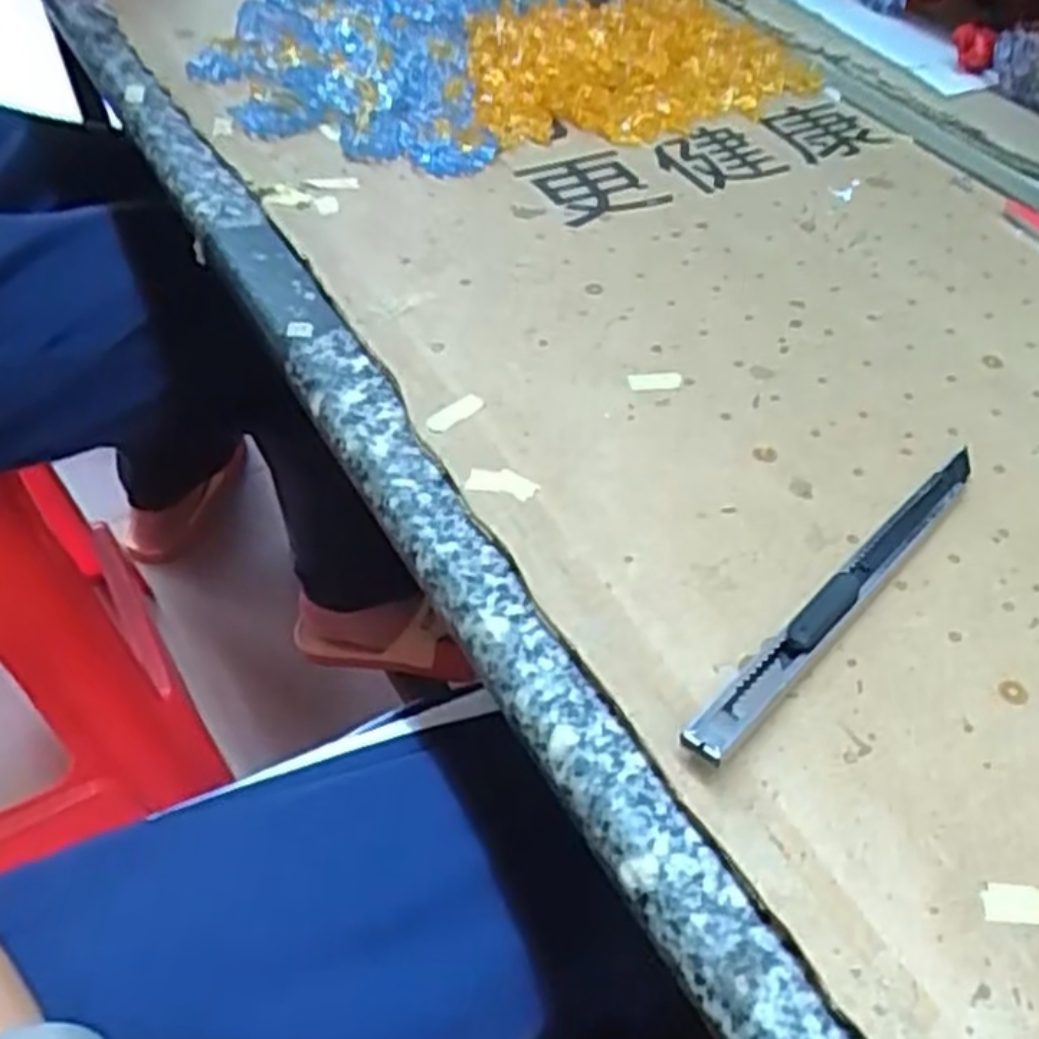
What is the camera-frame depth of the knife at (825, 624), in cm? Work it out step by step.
Edge pixels: (970, 466), (695, 755)
True size across the view ≈ 10.4 cm
Apparent size = √((970 − 695)² + (755 − 466)²) = 399 px
Focal length ≈ 1010 px
Depth = focal length × true size / apparent size = 1010 × 10.4 / 399 = 26.3 cm
